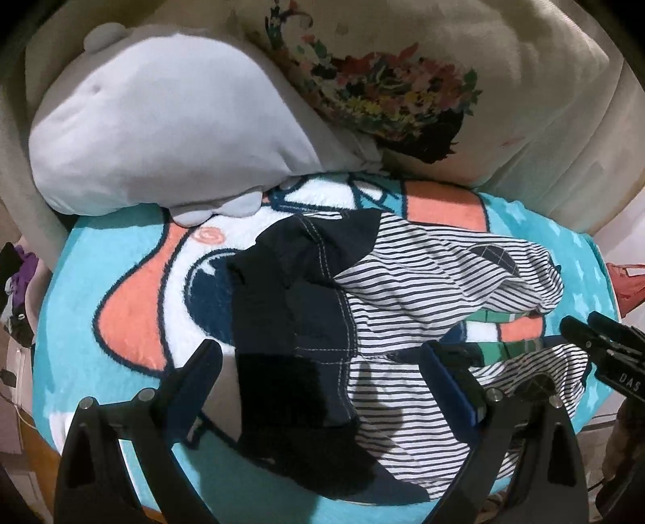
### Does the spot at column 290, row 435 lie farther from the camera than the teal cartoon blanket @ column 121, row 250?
no

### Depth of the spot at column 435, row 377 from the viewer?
9.1 centimeters

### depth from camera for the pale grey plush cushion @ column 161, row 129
14.4 centimeters

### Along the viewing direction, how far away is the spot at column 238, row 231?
24.0 centimeters

